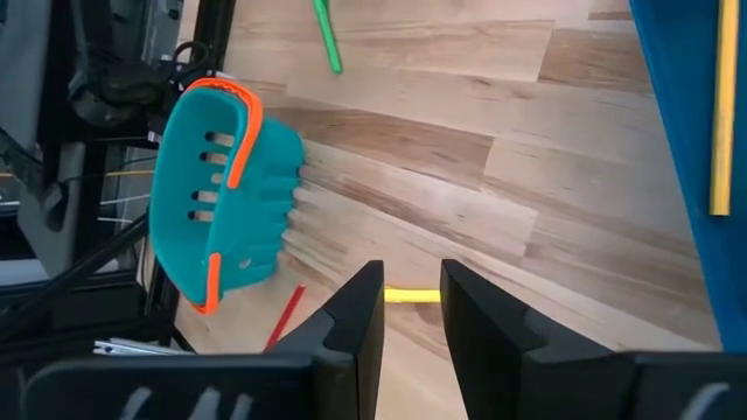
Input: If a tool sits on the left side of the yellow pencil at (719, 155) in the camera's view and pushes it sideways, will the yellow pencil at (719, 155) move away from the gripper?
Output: yes
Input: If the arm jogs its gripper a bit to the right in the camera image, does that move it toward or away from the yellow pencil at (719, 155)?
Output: toward
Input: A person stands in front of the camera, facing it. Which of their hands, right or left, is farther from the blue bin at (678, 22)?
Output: right
